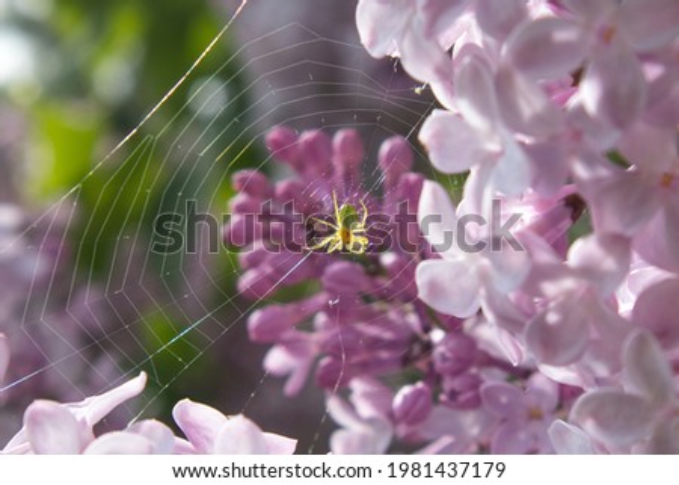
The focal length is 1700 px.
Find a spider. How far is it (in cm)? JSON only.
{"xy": [344, 230], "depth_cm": 22.6}
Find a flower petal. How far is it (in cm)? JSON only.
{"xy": [614, 86], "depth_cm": 16.8}
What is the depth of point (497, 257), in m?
0.176
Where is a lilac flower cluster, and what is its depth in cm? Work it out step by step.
Pixel: (379, 299)
Opposite edges: (267, 136), (500, 447)
Apparent size = √((500 − 267)² + (447 − 136)²) = 389 px
Actual size ≈ 5.1 cm
Depth = focal length × actual size ÷ apparent size = 1700 × 5.1 ÷ 389 = 22.3 cm
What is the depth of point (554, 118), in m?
0.171
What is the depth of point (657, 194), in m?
0.173
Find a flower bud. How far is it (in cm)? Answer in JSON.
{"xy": [270, 322], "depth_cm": 23.0}
